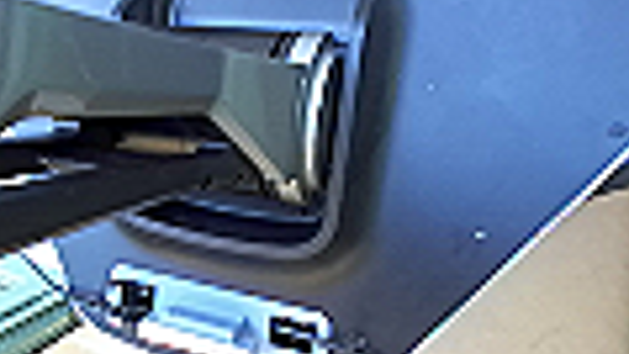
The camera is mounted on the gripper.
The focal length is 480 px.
distance from camera to pixel column 155, row 224 ... 17 inches
depth to pixel column 314, row 161 ... 14 inches
foreground pick, pixel column 483, row 346 vs pixel column 515, row 76 ... Pixel column 515, row 76
